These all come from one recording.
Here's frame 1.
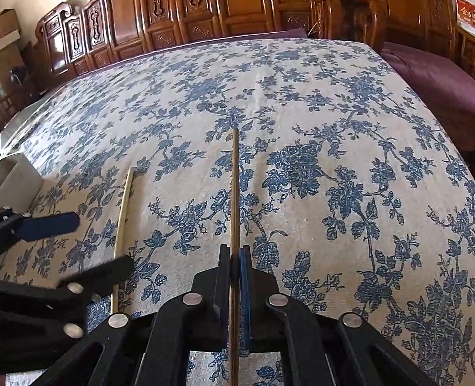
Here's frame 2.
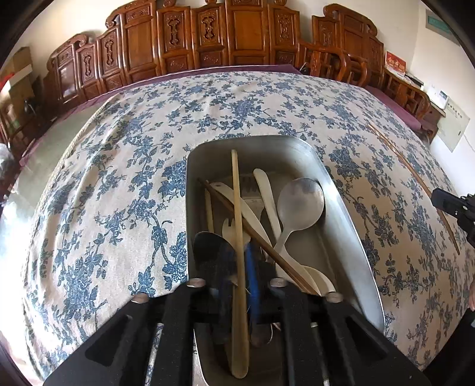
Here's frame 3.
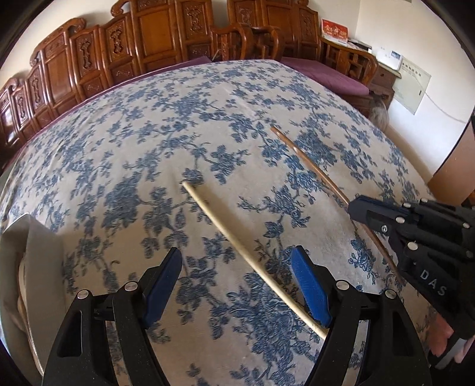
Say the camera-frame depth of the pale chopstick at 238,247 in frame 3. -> It's about 5.4 inches away.
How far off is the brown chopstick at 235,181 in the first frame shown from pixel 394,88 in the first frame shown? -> approx 11.7 inches
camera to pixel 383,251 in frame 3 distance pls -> I'd say 5.1 inches.
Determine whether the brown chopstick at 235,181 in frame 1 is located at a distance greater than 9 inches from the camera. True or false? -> False
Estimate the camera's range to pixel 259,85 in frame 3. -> Depth: 12.5 inches.
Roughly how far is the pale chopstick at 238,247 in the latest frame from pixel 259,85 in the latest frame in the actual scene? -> 13.0 inches or so.
